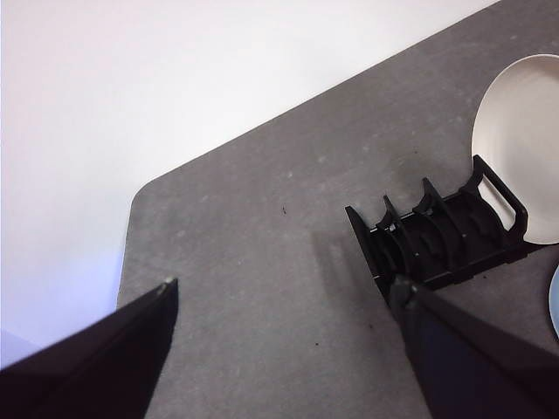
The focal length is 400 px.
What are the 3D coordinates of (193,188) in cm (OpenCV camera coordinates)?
(-19.4, -4.6, 83.3)

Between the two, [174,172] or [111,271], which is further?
[111,271]

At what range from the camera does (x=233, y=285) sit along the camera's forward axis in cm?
62.5

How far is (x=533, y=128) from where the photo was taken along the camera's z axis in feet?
1.50

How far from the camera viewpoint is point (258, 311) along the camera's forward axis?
1.886 ft

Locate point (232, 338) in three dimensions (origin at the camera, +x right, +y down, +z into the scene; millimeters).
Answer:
(-75, 182, 563)

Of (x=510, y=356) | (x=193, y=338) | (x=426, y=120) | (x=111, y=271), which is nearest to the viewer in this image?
(x=510, y=356)

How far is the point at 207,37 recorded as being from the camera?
2.401 ft

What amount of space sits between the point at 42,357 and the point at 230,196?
687mm

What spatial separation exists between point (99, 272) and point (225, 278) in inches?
22.94

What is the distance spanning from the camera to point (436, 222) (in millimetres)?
528

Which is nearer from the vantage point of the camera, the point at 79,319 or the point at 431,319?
the point at 431,319

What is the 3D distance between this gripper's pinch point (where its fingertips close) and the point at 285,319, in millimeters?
433

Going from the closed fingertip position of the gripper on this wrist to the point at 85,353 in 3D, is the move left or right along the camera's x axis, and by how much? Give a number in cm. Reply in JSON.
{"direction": "left", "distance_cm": 4.2}

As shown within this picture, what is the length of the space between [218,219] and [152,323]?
25.03 inches

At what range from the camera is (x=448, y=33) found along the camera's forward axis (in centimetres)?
80.4

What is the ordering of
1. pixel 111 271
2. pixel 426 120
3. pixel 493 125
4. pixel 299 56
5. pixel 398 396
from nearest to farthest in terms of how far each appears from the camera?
pixel 398 396 → pixel 493 125 → pixel 426 120 → pixel 299 56 → pixel 111 271

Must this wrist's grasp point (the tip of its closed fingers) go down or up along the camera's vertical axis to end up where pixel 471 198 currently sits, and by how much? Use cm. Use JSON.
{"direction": "up", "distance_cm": 4.2}

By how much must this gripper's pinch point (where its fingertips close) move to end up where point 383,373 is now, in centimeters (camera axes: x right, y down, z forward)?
(11.1, 15.9, 32.1)

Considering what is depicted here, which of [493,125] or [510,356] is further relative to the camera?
[493,125]

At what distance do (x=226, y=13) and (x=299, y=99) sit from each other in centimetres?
22.7

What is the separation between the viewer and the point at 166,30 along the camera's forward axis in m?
0.71

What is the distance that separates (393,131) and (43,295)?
98.6cm

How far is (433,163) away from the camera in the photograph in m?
0.61

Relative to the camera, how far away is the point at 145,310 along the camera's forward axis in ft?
0.34

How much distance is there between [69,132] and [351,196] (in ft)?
1.91

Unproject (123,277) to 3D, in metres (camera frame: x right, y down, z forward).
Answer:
(-0.303, 0.126, 0.744)
